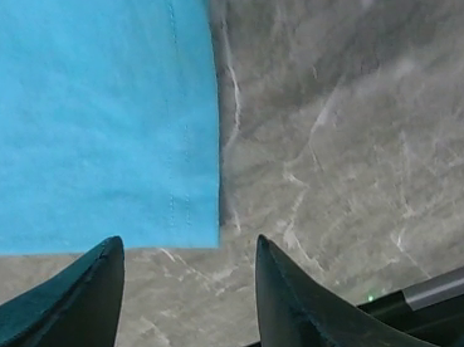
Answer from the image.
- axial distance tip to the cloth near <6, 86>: 2.0 in
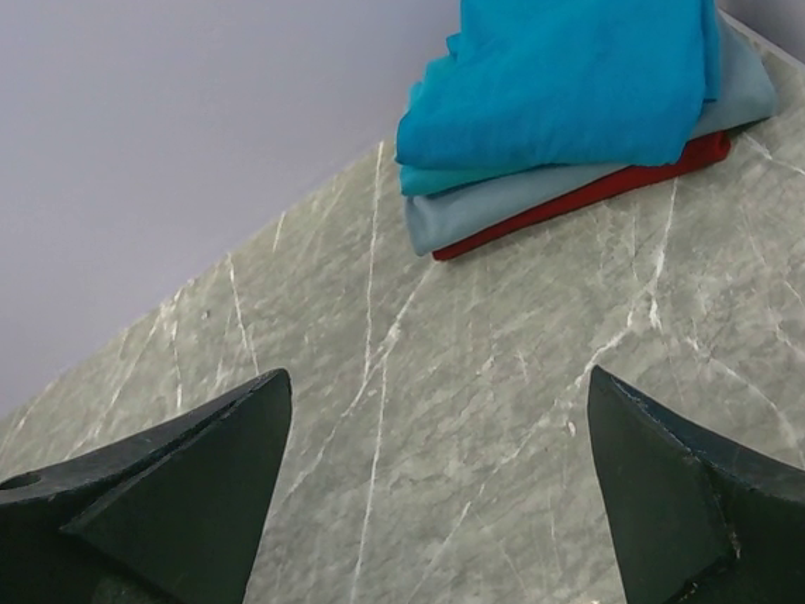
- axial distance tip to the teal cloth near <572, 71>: 10.9 in
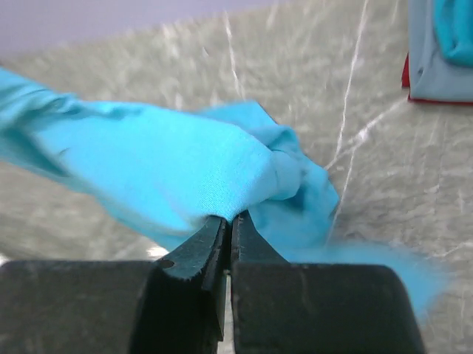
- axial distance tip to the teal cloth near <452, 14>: 10.3 in
